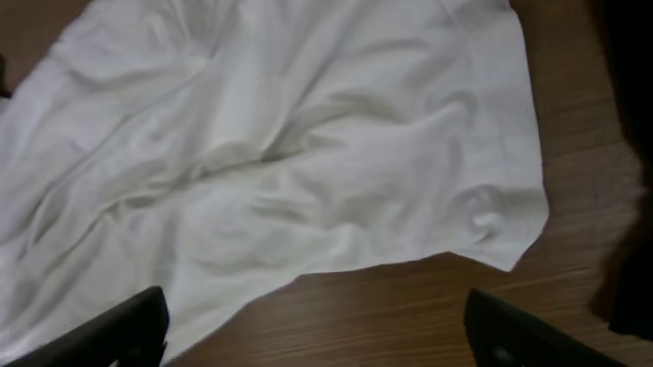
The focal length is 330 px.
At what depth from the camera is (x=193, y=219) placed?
0.913 ft

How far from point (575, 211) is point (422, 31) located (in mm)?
158

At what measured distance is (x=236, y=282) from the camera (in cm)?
29.5

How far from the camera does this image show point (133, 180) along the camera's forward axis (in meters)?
0.275

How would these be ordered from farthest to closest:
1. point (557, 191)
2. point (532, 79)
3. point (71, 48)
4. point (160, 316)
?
point (71, 48)
point (557, 191)
point (532, 79)
point (160, 316)

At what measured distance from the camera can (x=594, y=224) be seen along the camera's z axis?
221 millimetres

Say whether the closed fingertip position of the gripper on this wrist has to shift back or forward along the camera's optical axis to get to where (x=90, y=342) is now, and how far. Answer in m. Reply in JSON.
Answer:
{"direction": "back", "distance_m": 0.032}

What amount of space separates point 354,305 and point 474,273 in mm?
100

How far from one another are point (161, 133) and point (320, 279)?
173 millimetres

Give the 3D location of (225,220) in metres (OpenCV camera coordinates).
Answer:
(-0.080, 0.032, 0.273)

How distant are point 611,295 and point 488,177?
0.425 ft

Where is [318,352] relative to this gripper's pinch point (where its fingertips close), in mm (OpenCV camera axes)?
(-4, 124, 213)

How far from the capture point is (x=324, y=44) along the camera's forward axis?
21.1 centimetres

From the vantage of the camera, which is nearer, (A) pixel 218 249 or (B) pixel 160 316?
(B) pixel 160 316

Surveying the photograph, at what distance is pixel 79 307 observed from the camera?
346 millimetres

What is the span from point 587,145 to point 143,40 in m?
0.302

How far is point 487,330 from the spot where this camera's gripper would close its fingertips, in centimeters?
4.3

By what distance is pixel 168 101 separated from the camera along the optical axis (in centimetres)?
24.4

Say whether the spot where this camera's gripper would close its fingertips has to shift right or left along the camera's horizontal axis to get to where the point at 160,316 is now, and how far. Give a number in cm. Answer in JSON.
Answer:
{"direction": "left", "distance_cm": 4.4}

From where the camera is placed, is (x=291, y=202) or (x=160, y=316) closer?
(x=160, y=316)

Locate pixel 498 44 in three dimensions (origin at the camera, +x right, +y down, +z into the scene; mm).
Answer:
(103, -81, 194)

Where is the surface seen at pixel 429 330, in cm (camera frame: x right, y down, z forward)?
(8.9, 12.5, 27.7)

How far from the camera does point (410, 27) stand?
7.82 inches

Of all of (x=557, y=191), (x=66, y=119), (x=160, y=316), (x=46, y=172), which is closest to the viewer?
(x=160, y=316)

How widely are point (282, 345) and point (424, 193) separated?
0.659 feet

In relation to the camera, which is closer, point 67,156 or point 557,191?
point 557,191

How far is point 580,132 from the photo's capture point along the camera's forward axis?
203mm
